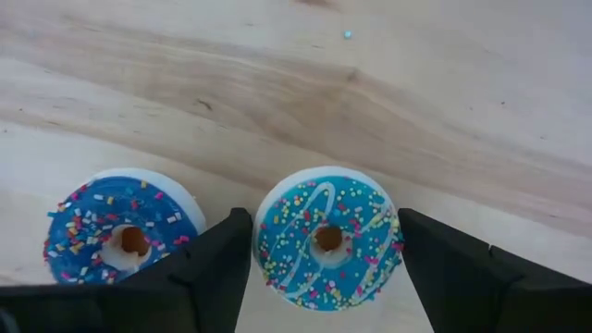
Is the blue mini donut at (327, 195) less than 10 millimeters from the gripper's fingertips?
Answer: no
